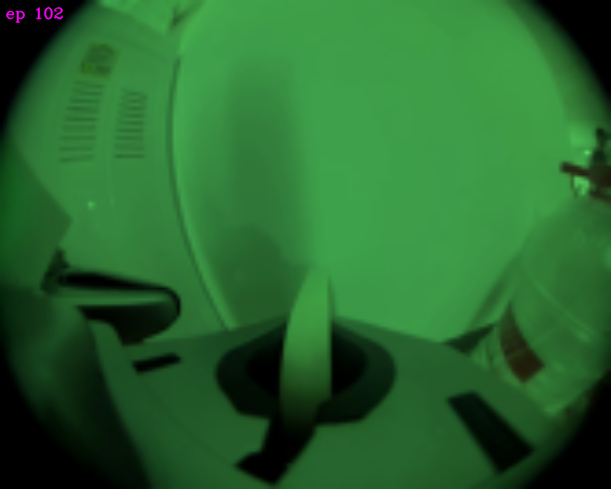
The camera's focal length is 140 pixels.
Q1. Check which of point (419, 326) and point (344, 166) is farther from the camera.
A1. point (419, 326)

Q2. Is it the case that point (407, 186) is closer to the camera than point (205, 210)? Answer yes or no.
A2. Yes.

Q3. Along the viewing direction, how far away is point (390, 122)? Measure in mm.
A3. 125

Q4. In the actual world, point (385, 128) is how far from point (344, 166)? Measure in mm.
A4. 70

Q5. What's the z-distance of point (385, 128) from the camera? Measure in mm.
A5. 129

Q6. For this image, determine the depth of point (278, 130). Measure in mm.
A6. 150

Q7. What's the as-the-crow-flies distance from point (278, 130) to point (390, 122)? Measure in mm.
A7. 137

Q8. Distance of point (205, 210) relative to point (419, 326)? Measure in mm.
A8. 440

